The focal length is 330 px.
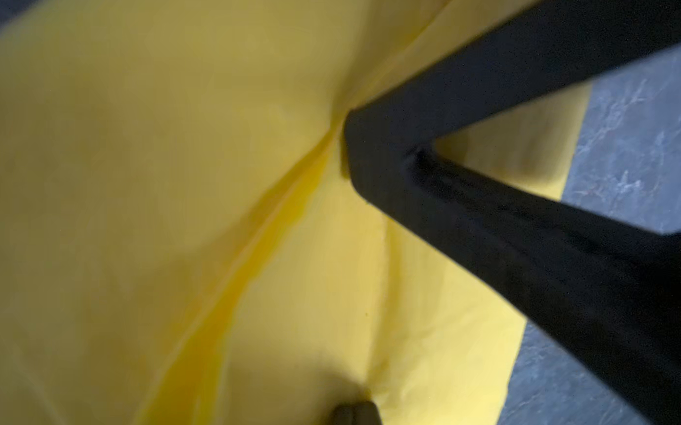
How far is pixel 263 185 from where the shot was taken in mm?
65

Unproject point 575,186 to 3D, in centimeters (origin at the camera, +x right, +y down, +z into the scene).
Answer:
(8.5, -0.9, 11.8)

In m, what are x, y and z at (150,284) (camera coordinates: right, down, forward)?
(-0.035, 0.013, 0.061)

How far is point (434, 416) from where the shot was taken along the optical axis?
96 mm

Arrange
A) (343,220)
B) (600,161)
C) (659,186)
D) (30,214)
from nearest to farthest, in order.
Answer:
(30,214), (343,220), (600,161), (659,186)

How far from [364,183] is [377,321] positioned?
35 mm

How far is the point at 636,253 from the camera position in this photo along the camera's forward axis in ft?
0.20

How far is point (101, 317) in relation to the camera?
0.192 feet

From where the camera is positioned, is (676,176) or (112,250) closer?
(112,250)

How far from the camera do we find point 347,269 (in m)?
0.08

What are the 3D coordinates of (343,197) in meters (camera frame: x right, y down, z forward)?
(0.001, -0.003, 0.072)

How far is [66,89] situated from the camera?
5.1cm

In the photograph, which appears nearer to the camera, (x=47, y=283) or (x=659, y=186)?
(x=47, y=283)

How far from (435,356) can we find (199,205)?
0.07m

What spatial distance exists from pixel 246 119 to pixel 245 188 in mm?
12

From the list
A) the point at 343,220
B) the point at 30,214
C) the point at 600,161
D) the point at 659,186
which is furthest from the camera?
the point at 659,186

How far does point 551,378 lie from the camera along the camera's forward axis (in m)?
0.15

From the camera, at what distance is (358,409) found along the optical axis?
82 mm

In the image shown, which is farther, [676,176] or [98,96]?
[676,176]

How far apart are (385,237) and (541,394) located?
136mm

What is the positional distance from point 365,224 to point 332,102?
1.02 inches

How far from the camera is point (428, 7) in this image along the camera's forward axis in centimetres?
7.3

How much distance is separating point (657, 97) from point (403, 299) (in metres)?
0.13
